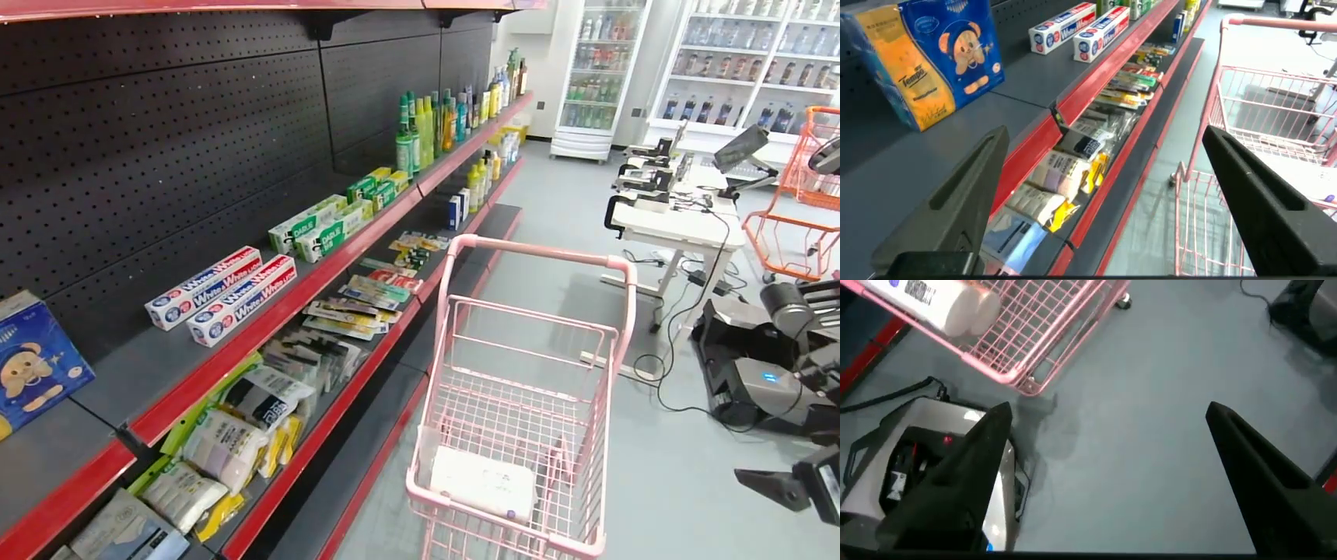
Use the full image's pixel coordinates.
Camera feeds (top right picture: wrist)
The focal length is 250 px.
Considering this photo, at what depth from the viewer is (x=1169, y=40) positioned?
147.9 centimetres

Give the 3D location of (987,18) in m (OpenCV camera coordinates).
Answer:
(-0.137, -0.180, 0.357)

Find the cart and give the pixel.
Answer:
[1275,78]

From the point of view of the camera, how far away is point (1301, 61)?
92.92 inches

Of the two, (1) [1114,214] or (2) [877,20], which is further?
(1) [1114,214]

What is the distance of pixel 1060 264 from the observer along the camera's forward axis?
0.639 meters

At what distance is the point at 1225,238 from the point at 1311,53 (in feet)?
8.039

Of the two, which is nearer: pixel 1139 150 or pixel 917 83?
pixel 917 83

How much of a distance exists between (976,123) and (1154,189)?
3.781 feet

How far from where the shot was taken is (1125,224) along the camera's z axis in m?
1.203

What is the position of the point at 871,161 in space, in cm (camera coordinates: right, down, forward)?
(-25.8, 1.8, 30.9)

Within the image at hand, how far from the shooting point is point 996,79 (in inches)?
16.37

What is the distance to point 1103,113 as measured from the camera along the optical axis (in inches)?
37.71

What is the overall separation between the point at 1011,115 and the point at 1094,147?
1.412 feet

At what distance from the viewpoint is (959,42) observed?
13.24 inches

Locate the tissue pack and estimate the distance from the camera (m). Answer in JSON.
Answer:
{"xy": [933, 55], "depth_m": 0.314}

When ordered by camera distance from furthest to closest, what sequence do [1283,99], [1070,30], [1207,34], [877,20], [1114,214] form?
1. [1207,34]
2. [1283,99]
3. [1114,214]
4. [1070,30]
5. [877,20]

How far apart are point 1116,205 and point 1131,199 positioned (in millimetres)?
82

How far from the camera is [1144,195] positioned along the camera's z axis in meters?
1.321
